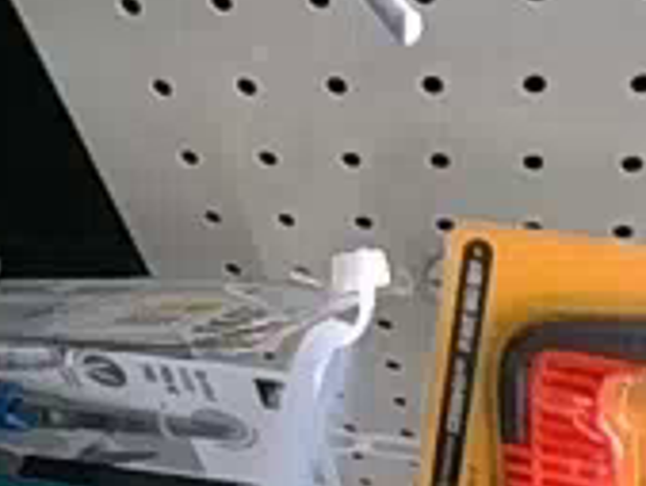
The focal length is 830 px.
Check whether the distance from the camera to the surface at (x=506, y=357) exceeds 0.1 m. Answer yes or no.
Yes.
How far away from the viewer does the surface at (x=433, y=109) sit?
0.252 m.
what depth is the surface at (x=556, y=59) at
0.229 m.
